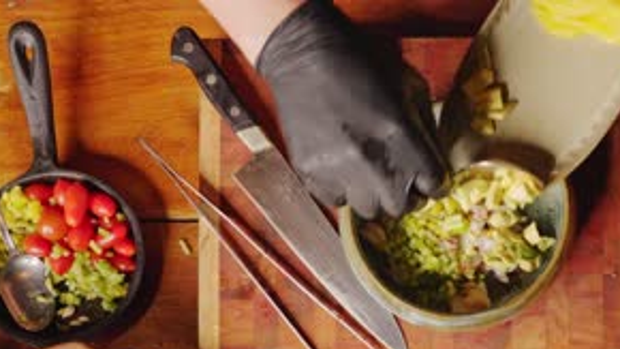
Q: Tell me how far into the scene the metal tongs sits, measured from the camera. In centimeters, please. Number only.
A: 114.6
Q: Next, the distance between the metal tongs at x=240, y=260 and the cast iron skillet at x=45, y=172. In centimeters, please. Number only.
A: 17.1
